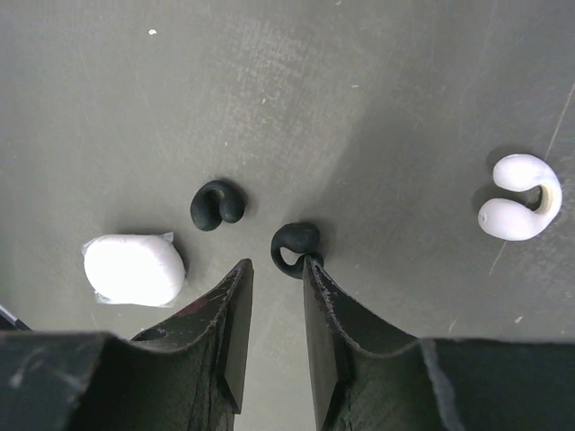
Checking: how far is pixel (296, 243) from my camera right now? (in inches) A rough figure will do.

Approx. 6 inches

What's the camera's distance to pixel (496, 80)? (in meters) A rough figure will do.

Approx. 0.11 meters

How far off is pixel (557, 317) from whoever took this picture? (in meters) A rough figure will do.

Approx. 0.13 meters

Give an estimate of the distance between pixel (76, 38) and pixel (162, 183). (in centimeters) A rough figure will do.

Approx. 9 centimeters

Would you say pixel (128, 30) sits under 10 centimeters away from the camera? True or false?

False

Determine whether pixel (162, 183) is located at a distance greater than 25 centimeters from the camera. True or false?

False

